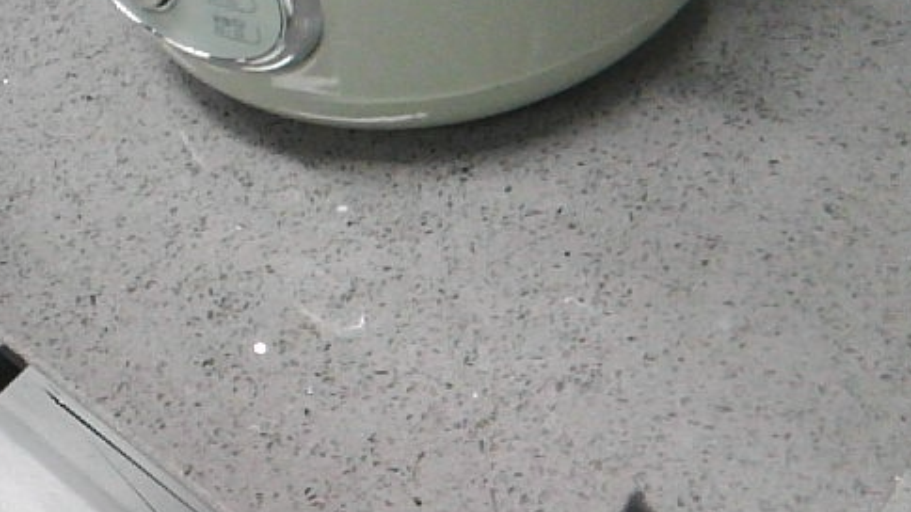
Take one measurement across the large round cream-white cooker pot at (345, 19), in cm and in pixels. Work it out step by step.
Real span ≈ 18.2 cm
Edges: (136, 21), (665, 21)
Span in the image = 665 - 136 = 529 px
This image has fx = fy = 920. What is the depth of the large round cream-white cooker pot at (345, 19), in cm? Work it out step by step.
Depth = focal length × real span / span in the image = 920 × 18.2 / 529 = 31.7 cm
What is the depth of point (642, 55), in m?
0.354
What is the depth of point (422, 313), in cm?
30.9
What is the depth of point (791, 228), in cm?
30.5
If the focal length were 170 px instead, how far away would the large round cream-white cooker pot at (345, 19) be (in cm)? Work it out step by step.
Depth = focal length × real span / span in the image = 170 × 18.2 / 529 = 5.8 cm
